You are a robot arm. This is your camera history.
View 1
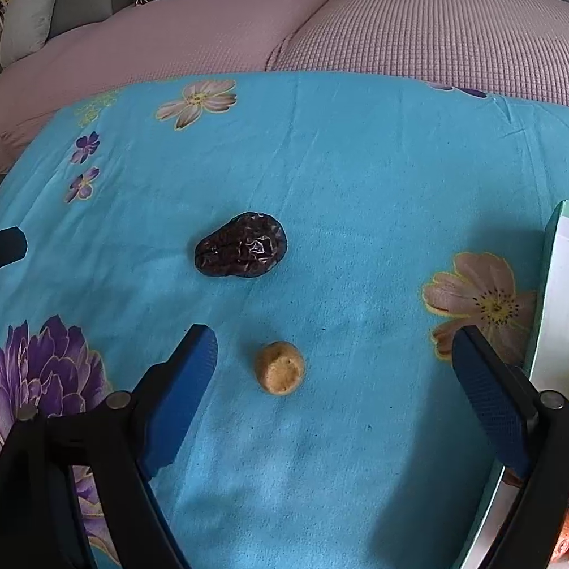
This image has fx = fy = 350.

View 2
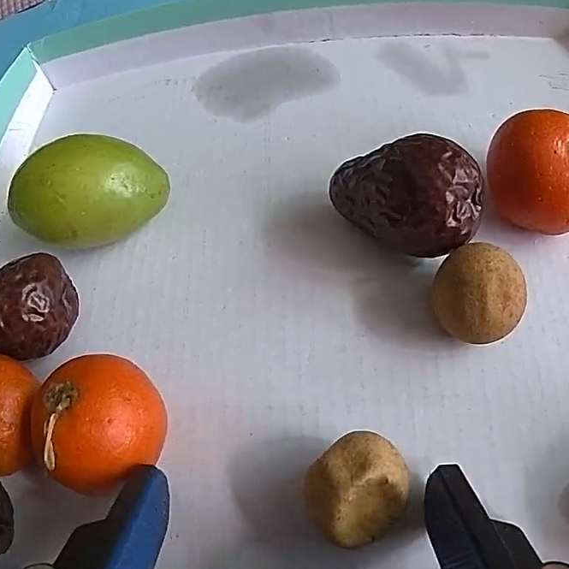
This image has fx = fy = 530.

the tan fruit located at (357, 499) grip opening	2.5 centimetres
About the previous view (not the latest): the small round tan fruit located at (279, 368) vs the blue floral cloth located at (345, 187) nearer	The small round tan fruit
